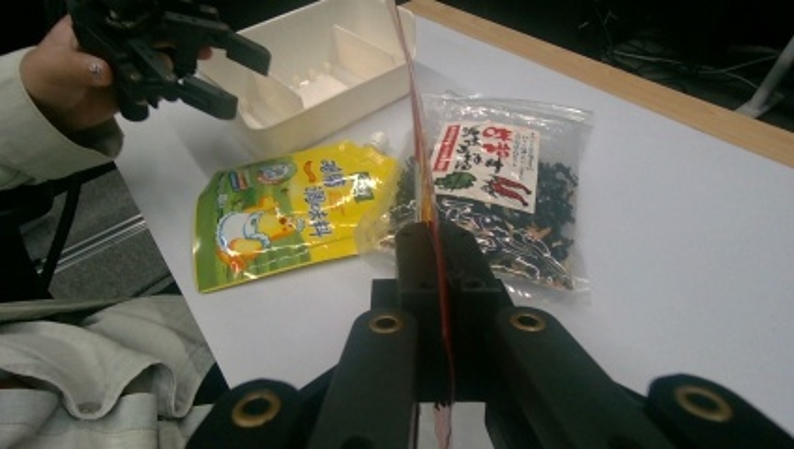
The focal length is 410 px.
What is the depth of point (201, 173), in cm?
44.5
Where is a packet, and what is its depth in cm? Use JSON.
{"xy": [281, 208], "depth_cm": 37.1}
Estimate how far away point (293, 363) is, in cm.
29.3
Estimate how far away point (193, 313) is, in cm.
32.8
